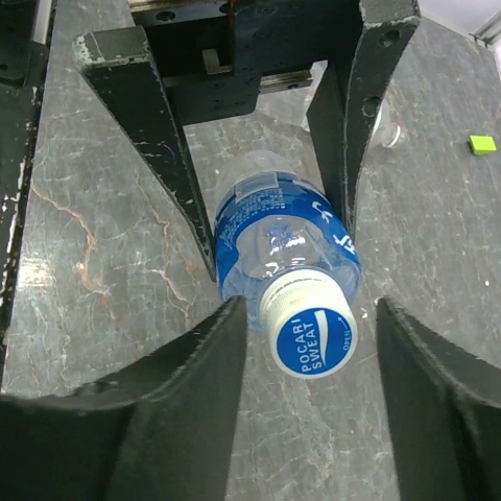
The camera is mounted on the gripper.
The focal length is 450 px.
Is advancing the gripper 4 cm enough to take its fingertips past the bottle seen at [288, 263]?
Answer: Yes.
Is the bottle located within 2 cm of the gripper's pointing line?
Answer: Yes.
